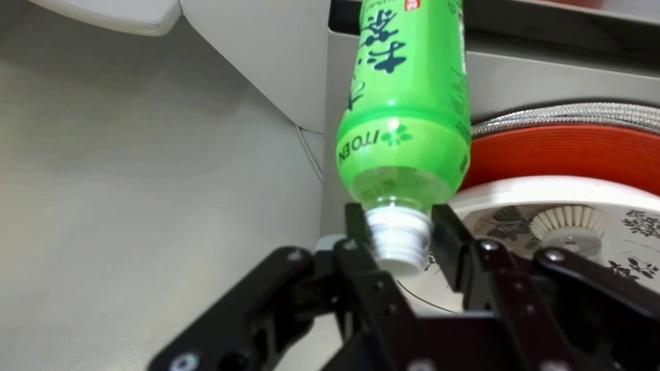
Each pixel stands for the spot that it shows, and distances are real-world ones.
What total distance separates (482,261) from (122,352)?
0.71 meters

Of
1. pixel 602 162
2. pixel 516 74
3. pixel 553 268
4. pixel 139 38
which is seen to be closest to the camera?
pixel 553 268

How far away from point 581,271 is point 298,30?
0.63 meters

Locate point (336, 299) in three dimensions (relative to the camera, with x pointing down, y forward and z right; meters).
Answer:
(0.036, 0.122, 0.002)

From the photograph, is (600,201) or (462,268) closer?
(462,268)

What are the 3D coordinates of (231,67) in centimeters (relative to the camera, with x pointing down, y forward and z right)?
(-28.8, 91.7, -23.9)

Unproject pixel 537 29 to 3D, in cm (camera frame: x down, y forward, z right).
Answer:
(-11.6, 28.0, 15.4)

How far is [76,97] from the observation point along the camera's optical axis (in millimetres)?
831

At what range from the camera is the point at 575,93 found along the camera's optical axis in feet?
1.02

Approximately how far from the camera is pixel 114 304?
0.67 meters

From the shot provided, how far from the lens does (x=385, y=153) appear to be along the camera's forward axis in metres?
0.17

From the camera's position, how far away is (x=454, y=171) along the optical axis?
0.17m

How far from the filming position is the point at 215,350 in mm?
82

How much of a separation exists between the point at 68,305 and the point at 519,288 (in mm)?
779

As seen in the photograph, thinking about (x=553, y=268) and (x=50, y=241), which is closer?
(x=553, y=268)

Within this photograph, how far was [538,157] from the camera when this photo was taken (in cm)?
35.0

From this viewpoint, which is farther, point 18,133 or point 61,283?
point 18,133

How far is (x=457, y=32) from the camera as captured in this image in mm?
201

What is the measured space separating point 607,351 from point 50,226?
85.6 centimetres

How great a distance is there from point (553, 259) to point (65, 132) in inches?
36.71

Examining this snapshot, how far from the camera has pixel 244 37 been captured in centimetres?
69.2

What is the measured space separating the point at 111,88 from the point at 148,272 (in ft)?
1.44

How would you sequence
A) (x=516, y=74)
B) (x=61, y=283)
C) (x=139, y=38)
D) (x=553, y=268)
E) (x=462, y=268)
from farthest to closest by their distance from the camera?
(x=139, y=38) → (x=61, y=283) → (x=516, y=74) → (x=462, y=268) → (x=553, y=268)
